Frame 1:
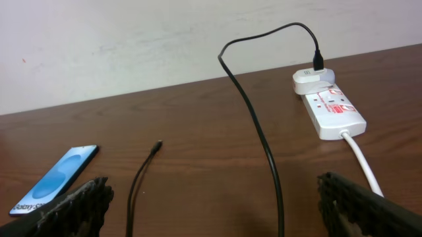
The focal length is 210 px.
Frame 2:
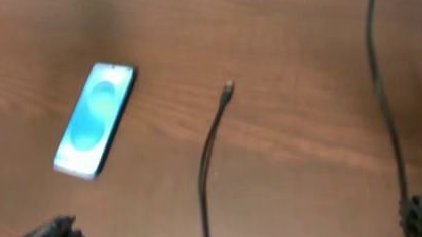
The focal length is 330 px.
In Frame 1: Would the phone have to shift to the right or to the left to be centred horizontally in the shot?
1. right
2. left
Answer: 1
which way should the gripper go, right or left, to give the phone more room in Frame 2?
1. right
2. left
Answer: 1
